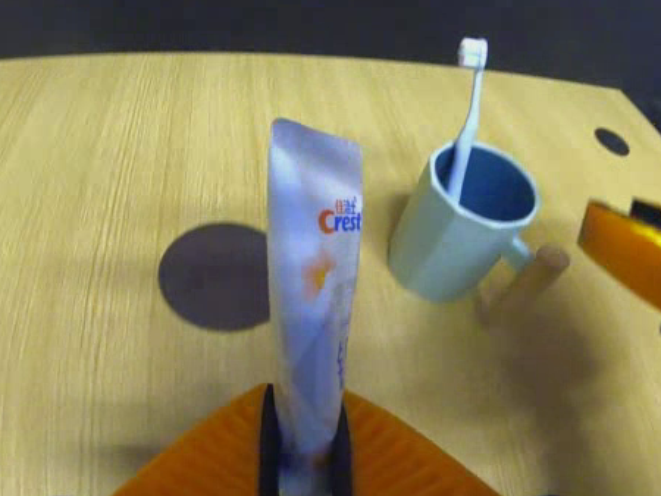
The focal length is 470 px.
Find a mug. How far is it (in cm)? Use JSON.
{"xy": [454, 236], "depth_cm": 27.4}
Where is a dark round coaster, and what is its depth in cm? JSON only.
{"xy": [213, 269], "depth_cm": 31.6}
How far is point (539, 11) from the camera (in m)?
0.515
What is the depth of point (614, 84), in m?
0.647
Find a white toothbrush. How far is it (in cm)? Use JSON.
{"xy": [460, 148], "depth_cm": 28.8}
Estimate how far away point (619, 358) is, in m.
0.296
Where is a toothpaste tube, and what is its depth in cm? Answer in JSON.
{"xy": [310, 156], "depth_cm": 10.6}
